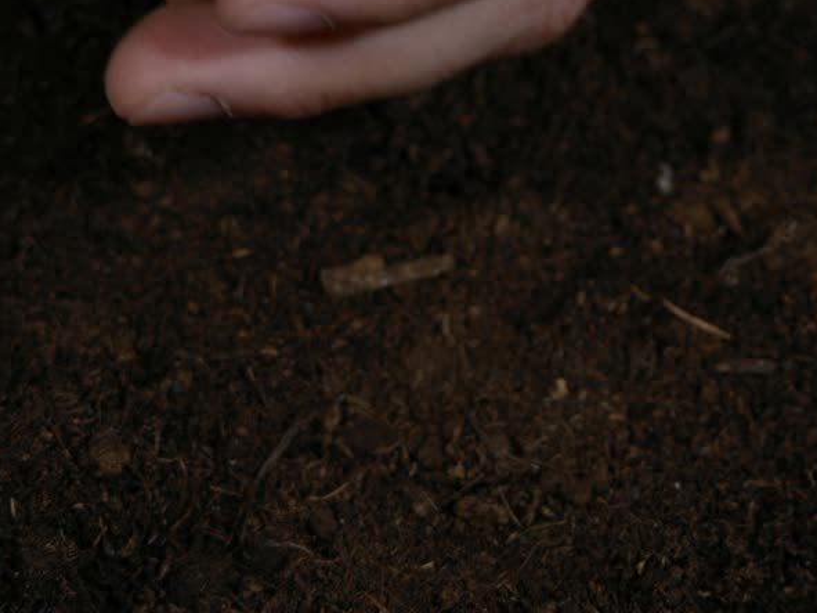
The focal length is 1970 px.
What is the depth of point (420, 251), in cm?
31.6
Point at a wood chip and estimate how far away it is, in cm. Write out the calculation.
Location: (380, 274)
Edges: (321, 284), (454, 264)
Size in the image = sqrt((454 - 321)^2 + (284 - 264)^2) = 134 px
Real size: about 2.1 cm
Distance from the camera = focal length * real size / size in the image = 1970 * 2.1 / 134 = 30.9 cm
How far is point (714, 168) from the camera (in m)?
0.33
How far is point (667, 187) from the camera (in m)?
0.32
